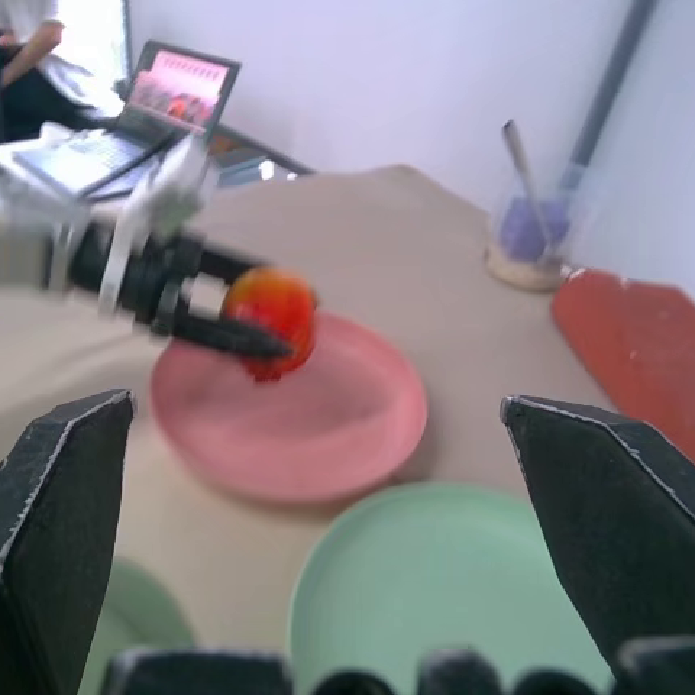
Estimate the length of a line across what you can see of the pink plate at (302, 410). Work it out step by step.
True size ≈ 18.3 cm
Edge pixels: (167, 438), (422, 387)
Size in the image = √((422 - 167)² + (438 - 387)²) = 260 px
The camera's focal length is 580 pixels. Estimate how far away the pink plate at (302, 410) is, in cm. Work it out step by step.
Depth = focal length · true size / size in the image = 580 · 18.3 / 260 = 40.8 cm
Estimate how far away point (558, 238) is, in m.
0.57
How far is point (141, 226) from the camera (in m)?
0.33
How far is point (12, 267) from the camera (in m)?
0.33
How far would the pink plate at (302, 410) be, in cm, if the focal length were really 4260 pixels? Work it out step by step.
Depth = focal length · true size / size in the image = 4260 · 18.3 / 260 = 299.8 cm
